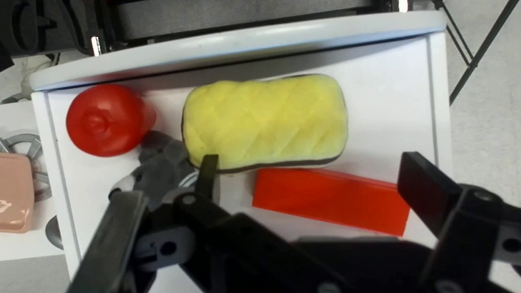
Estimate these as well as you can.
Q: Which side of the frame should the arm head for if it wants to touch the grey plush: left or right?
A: left
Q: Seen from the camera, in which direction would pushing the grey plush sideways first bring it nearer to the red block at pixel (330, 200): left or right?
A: right
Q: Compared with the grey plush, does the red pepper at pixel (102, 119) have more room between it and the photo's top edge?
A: no
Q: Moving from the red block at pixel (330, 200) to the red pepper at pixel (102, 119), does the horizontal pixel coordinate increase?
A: no
